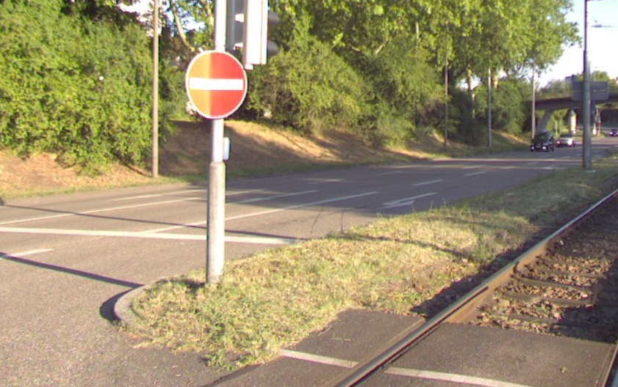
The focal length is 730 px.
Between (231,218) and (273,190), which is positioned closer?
(231,218)

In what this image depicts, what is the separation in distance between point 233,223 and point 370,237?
4061mm

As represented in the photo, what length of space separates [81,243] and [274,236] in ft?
9.45

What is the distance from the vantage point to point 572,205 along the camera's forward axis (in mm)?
15735

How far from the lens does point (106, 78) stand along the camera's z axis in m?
25.6

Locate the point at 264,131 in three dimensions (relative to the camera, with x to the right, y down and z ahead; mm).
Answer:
(-2461, -3410, 41257)

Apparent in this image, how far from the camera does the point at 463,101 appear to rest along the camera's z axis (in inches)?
2695

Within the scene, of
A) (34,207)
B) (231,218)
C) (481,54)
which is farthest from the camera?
(481,54)

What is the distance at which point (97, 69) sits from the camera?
85.6 feet

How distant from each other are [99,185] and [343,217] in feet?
38.1

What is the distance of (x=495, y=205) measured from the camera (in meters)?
14.6

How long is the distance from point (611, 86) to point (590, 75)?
92 cm

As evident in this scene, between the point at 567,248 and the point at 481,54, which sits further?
the point at 481,54

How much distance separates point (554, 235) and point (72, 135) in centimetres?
1753

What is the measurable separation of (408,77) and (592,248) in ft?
132

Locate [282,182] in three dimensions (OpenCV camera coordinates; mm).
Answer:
(-934, -396, 26131)

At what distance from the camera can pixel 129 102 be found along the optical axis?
2595 cm

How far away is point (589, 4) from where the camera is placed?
93.8ft

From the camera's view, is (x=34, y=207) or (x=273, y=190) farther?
(x=273, y=190)

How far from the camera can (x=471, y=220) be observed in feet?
40.1

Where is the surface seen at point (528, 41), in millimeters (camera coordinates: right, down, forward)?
(21599, -14480, 70077)

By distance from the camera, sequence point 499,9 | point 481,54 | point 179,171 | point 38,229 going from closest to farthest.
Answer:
point 38,229
point 179,171
point 499,9
point 481,54

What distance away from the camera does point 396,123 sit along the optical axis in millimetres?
52804
